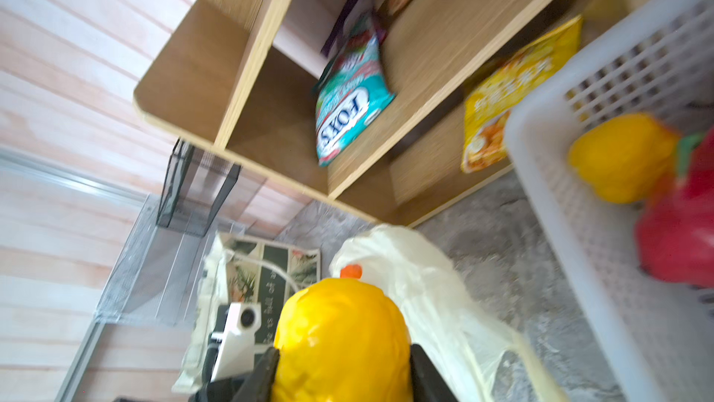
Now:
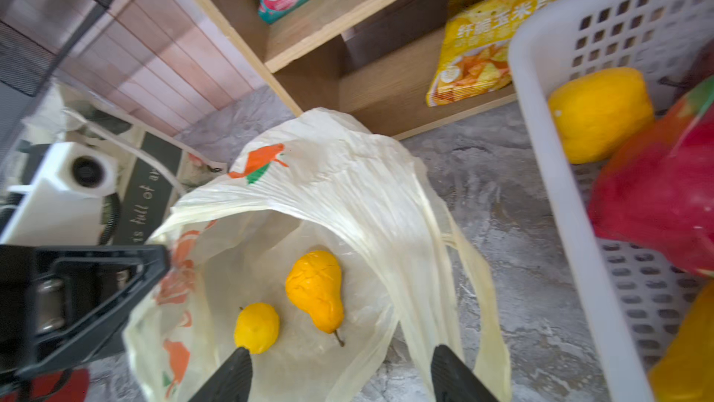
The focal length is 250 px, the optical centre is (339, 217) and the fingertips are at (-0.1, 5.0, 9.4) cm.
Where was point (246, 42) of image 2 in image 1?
[313, 188]
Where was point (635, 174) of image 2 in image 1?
[660, 224]
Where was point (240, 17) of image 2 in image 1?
[308, 175]
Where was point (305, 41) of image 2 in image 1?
[351, 176]
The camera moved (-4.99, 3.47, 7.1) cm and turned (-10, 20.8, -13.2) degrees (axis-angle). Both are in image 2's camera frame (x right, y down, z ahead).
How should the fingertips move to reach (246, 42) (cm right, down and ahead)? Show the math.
In image 1: (313, 188)
Lens distortion: small, but non-square pixels can throw off triangulation
Estimated depth ≈ 21.9 cm
Right of the camera ≈ -8.1 cm
Down from the camera ≈ -14.4 cm
From the fingertips = (right, down, depth) − fingertips = (-8.1, -14.4, 21.9) − (-0.1, 5.0, 9.4) = (-8.0, -19.4, 12.5) cm
If I closed now, would that point be between the fingertips? no
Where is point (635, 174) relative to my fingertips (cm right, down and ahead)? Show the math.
In image 1: (660, 224)
Lens distortion: small
Corrected for the turn = (660, 224) rotated by (10, -20.8, 13.2) degrees = (487, 228)
Parallax in x = 487 − 635 = -148 px
Pixels from centre = 487 − 339 = 148 px
Depth = (focal length × move right − pixels from centre × move ahead) ÷ parallax = (250 × (-4.99) − 148 × 7.1) ÷ (-148) = (-1247.5 − 1050.8) ÷ (-148) = -2298.3 ÷ (-148) = 15.5 cm
Right of the camera ≈ 18.4 cm
Down from the camera ≈ -2.5 cm
From the fingertips = (right, down, depth) − fingertips = (18.4, -2.5, 15.5) − (-0.1, 5.0, 9.4) = (18.5, -7.5, 6.1) cm
If I closed now, would that point be between the fingertips? no
